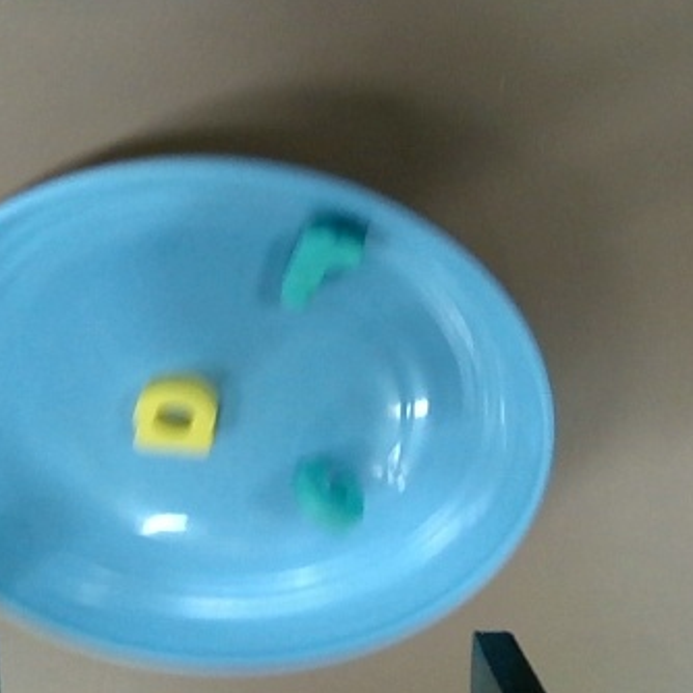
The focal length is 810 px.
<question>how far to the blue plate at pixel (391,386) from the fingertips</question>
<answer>About 10.1 centimetres.</answer>
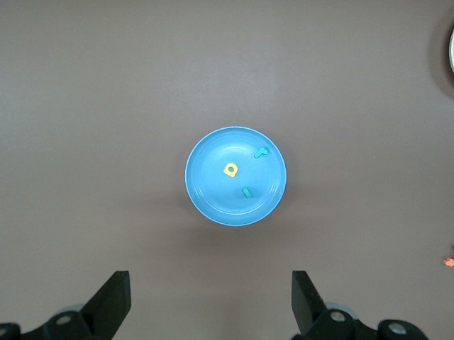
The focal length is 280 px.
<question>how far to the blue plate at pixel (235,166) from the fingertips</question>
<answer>About 39.4 centimetres.</answer>
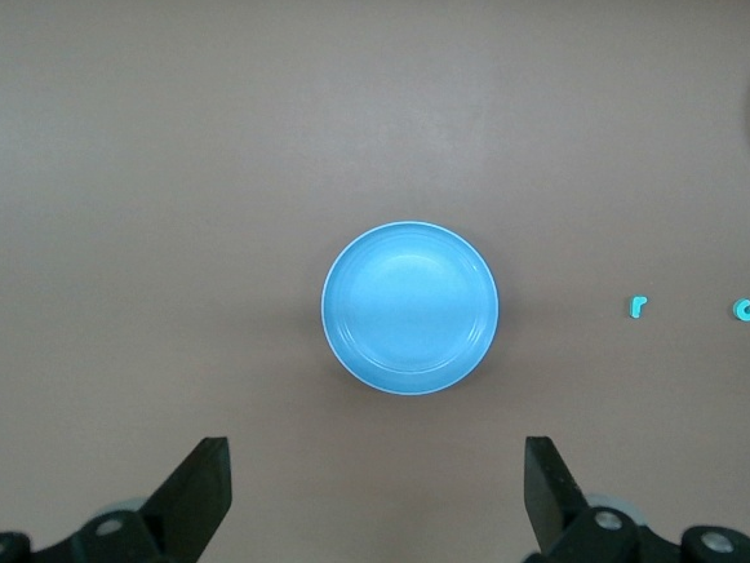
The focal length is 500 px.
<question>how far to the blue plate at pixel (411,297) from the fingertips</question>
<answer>About 41.1 centimetres.</answer>
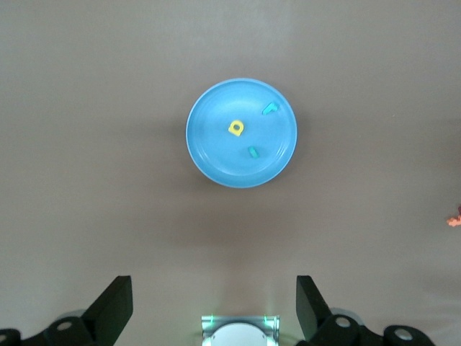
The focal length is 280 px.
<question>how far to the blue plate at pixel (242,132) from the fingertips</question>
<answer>About 37.8 centimetres.</answer>
